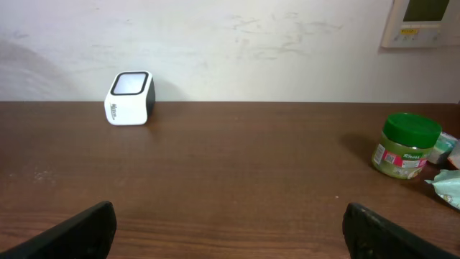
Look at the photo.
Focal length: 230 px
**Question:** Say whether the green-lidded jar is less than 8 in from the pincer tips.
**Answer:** no

